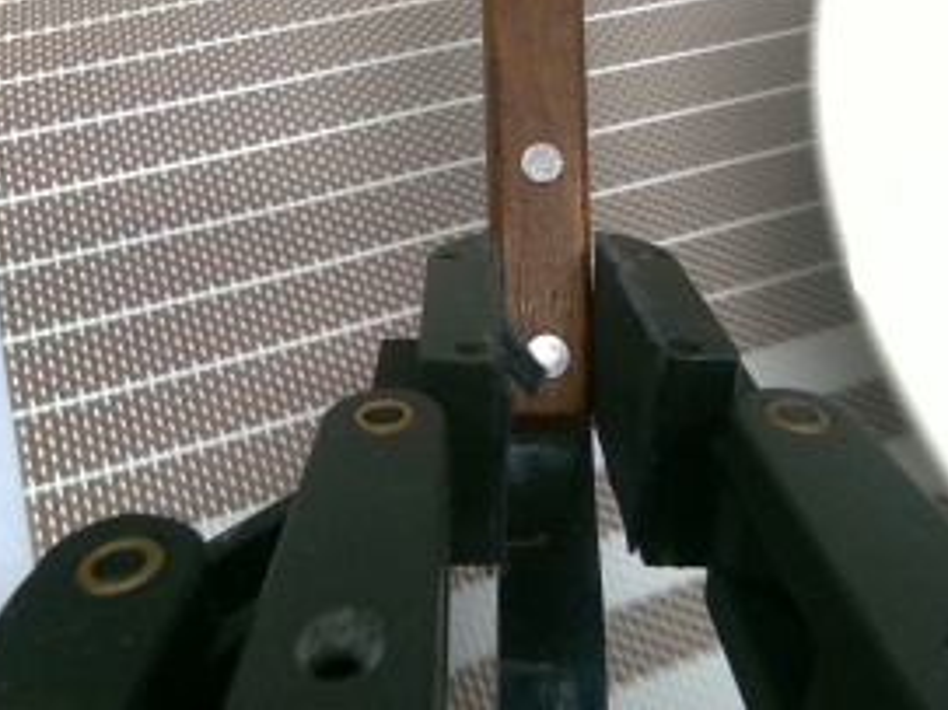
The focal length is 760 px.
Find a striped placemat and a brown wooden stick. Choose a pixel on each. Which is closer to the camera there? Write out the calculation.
Striped placemat: pixel (229, 103), depth ≈ 14.5 cm
Brown wooden stick: pixel (526, 201), depth ≈ 9.8 cm
Depths: 9.8 < 14.5
Closer: brown wooden stick
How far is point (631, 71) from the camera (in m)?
0.157
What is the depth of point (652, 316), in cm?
8.1
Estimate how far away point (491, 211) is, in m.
0.099
